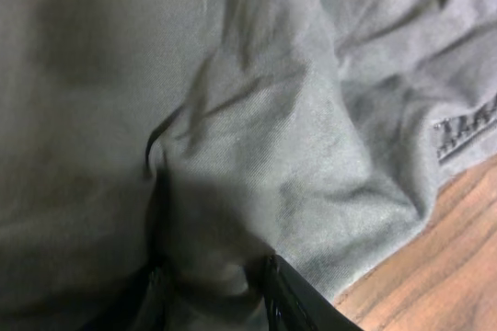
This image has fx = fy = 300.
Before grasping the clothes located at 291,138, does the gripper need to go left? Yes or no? no
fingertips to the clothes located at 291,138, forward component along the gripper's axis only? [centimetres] 2.8 centimetres
